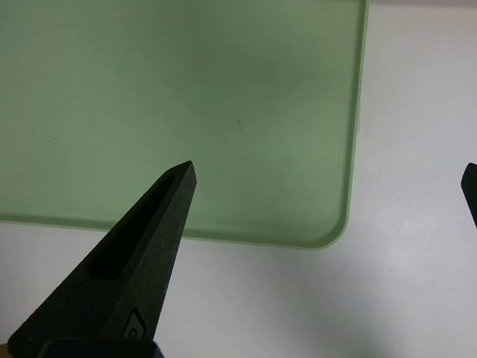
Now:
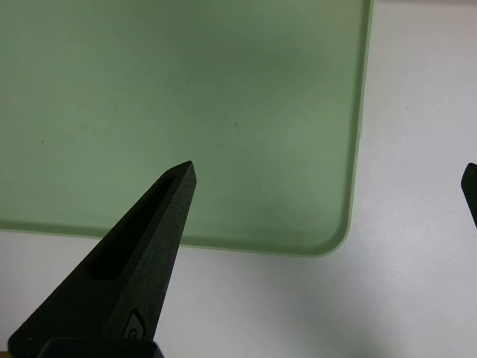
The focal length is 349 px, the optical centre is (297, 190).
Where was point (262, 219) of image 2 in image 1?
[263, 213]
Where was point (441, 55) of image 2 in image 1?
[434, 54]
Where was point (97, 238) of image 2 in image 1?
[104, 232]
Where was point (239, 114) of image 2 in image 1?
[241, 111]
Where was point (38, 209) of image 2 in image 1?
[49, 202]
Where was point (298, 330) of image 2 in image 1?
[297, 325]
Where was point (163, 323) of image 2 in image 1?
[166, 316]
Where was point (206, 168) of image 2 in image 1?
[208, 165]
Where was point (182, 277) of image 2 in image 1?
[184, 270]
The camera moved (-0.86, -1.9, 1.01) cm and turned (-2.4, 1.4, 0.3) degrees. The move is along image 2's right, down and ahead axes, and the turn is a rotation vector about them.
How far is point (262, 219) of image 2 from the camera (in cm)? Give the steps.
Match in image 1: (263, 213)
Lens distortion: small
Without the rotation = (263, 213) rotated by (2.4, -1.4, -0.3) degrees = (255, 199)
Shift in y = 199 − 219 = -20 px
Pixels from centre = 199 − 190 = 9 px
Depth = (focal length × move down − pixels from centre × move ahead) ÷ shift = (349 × (-1.9) − 9 × 1.01) ÷ (-20) = (-663.1 − 9.09) ÷ (-20) = -672.19 ÷ (-20) = 33.6 cm
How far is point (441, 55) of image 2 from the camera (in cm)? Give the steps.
Match in image 1: (434, 54)
Lens distortion: small
Without the rotation = (434, 54) rotated by (2.4, -1.4, -0.3) degrees = (426, 38)
Shift in y = 38 − 55 = -17 px
Pixels from centre = 38 − 190 = -152 px
Depth = (focal length × move down − pixels from centre × move ahead) ÷ shift = (349 × (-1.9) − (-152) × 1.01) ÷ (-17) = (-663.1 − (-153.52)) ÷ (-17) = -509.58 ÷ (-17) = 30.0 cm
